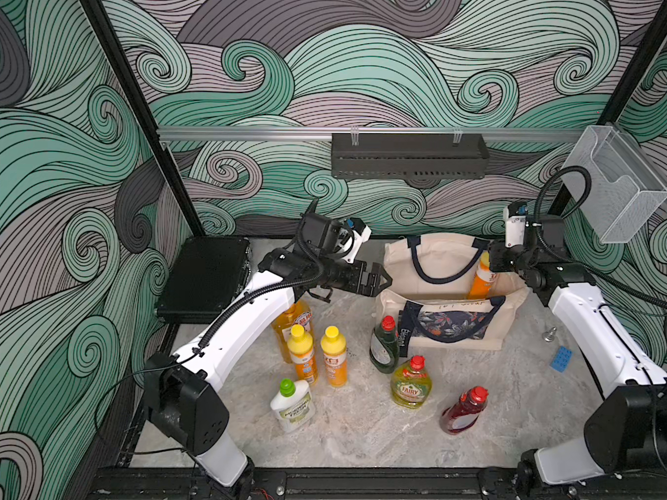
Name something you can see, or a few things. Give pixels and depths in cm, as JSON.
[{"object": "white bottle green cap", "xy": [293, 407], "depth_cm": 74.7}]
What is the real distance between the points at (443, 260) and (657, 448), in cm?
59.8
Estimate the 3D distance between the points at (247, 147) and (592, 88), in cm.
92.0
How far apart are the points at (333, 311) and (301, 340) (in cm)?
30.8
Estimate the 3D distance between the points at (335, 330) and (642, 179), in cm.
76.8
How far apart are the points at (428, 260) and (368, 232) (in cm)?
28.6
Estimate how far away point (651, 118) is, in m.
0.820
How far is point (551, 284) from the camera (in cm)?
57.4
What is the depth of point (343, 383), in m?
0.889
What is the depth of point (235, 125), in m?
0.972
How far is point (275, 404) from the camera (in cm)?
73.0
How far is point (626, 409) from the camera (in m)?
0.416
